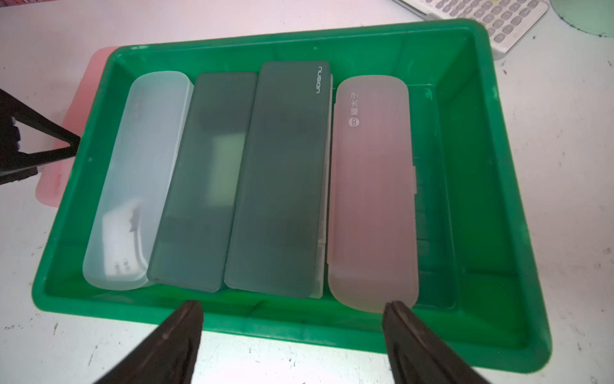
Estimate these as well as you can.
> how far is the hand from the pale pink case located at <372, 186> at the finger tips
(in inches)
5.6 in
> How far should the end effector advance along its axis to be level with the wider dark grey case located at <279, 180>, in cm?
11.5 cm
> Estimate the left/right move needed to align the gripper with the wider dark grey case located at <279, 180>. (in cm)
2.0 cm left
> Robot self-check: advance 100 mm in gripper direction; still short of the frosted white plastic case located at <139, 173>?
yes
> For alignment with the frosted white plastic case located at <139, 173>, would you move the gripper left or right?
left
